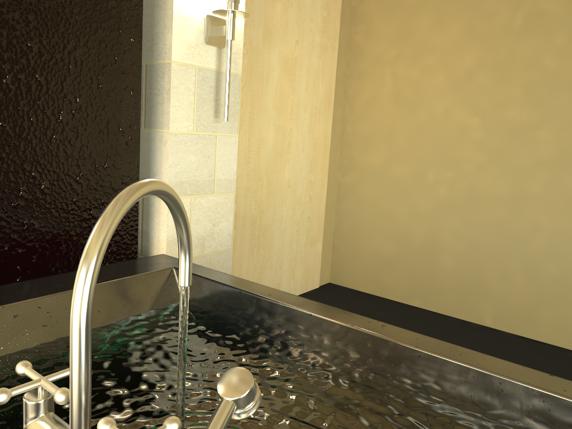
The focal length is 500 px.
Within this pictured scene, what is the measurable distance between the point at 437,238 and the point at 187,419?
2918 millimetres

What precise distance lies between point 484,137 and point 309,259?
1576 millimetres

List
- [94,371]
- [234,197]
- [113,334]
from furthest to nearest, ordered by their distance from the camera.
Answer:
1. [234,197]
2. [113,334]
3. [94,371]

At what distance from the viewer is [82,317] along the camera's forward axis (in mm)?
464

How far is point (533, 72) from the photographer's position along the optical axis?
3193mm

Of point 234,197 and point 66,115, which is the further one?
point 234,197

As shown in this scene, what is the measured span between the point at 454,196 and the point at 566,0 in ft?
4.59

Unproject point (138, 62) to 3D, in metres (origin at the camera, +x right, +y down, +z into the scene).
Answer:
(-0.62, -0.61, 2.10)

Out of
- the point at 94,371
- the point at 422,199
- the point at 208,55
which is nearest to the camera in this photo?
the point at 94,371

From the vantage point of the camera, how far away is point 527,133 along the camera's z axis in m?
3.24

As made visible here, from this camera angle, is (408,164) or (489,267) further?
(408,164)

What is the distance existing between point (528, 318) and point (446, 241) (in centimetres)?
74

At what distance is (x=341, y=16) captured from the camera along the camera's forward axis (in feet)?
12.6

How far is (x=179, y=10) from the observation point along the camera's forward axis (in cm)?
220

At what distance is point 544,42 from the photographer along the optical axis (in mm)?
3140

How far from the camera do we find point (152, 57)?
228 centimetres

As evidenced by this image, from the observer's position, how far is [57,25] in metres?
1.80

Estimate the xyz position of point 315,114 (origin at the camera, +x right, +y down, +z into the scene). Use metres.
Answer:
(0.23, -0.70, 3.73)

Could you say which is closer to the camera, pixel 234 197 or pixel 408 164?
pixel 234 197

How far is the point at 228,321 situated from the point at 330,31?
2.74 meters

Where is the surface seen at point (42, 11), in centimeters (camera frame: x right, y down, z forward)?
(-86, -69, 175)

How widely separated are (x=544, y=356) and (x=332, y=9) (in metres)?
2.78

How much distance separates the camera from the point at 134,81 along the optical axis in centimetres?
209
